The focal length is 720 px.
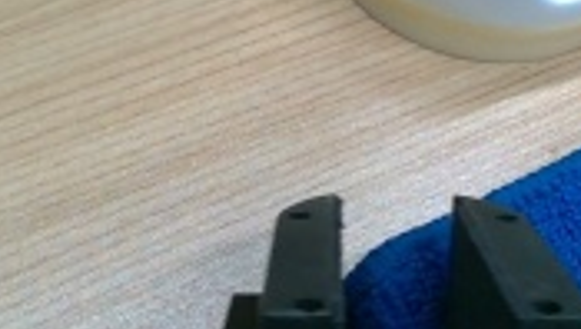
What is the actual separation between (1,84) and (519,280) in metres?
0.099

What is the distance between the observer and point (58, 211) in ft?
0.393

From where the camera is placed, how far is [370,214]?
0.123 m

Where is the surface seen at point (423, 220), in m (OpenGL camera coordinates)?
(0.022, -0.009, -0.118)

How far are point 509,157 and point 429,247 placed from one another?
0.041 metres

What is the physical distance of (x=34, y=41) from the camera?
5.50 inches

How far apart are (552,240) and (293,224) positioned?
38 mm

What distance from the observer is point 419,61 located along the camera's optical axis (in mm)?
143

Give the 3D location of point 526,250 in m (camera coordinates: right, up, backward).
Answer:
(0.028, -0.010, -0.084)

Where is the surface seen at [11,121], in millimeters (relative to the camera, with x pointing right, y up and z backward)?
(-49, 7, -129)

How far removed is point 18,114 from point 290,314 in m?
0.078

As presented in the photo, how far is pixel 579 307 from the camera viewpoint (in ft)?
0.237

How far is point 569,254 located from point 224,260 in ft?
0.174

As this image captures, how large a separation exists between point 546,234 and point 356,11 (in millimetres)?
67

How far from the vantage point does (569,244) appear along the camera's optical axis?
3.94 inches

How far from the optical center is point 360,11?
0.149 metres

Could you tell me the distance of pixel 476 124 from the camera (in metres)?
0.135

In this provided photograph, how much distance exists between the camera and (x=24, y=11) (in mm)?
144
